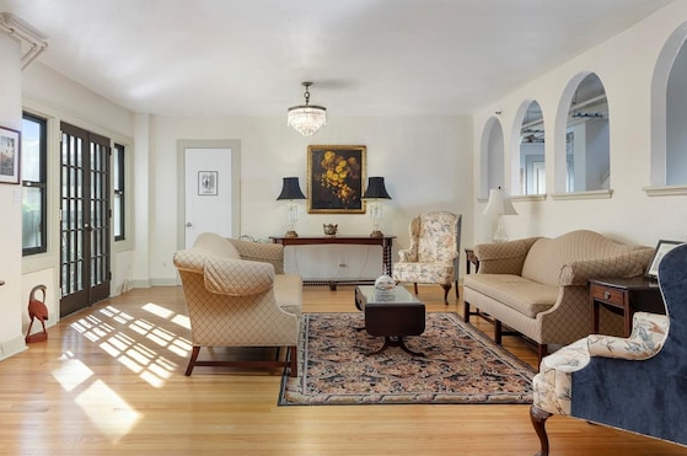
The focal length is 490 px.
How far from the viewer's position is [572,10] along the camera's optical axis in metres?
3.47

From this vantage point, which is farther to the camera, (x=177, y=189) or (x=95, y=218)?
(x=177, y=189)

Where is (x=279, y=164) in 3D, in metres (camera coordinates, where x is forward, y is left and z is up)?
(7.15, 0.94, 0.93)

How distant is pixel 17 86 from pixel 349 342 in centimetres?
326

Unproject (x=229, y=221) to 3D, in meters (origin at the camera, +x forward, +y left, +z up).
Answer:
(7.09, 1.67, 0.09)

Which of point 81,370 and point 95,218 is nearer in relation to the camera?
point 81,370

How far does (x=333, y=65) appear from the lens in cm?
469

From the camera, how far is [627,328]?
8.76 ft

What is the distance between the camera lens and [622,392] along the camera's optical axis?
1.88m

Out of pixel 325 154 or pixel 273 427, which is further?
pixel 325 154

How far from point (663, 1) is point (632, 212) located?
1467mm

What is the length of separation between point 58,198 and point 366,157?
13.3ft

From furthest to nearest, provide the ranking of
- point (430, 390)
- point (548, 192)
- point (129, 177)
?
1. point (129, 177)
2. point (548, 192)
3. point (430, 390)

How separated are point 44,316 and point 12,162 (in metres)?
1.31

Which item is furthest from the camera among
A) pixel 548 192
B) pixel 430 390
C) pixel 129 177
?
pixel 129 177

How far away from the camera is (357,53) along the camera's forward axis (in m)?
4.32

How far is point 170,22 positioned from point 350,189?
13.0ft

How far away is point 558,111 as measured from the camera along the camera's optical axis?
488cm

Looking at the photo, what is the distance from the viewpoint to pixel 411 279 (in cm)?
591

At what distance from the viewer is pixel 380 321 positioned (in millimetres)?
3452

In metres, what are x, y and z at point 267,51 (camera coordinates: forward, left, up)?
(4.22, 0.66, 1.52)

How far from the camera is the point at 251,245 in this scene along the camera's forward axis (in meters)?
4.82

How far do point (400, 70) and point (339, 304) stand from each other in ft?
8.69
